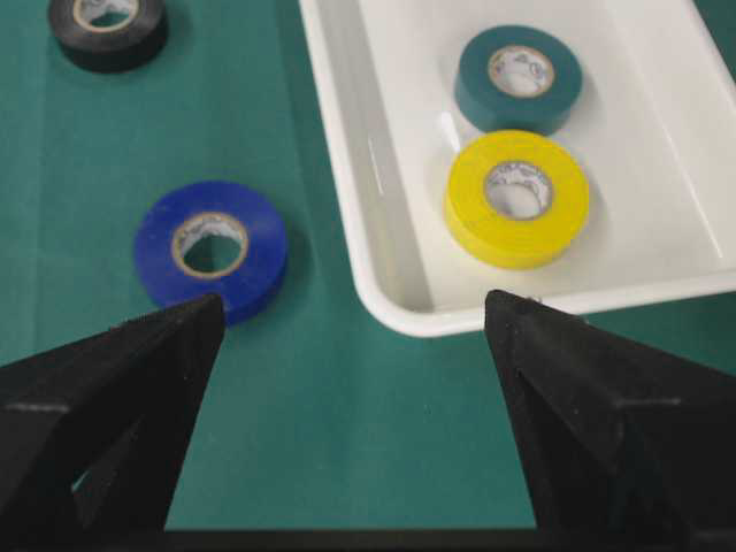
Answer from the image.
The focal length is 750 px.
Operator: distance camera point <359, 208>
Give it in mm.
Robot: ~349 mm
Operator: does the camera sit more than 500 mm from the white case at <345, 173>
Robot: No
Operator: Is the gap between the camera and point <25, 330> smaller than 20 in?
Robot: Yes
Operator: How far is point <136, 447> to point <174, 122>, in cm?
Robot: ~32.4 cm
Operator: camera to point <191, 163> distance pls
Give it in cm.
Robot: ~40.7 cm
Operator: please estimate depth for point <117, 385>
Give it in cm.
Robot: ~10.4 cm
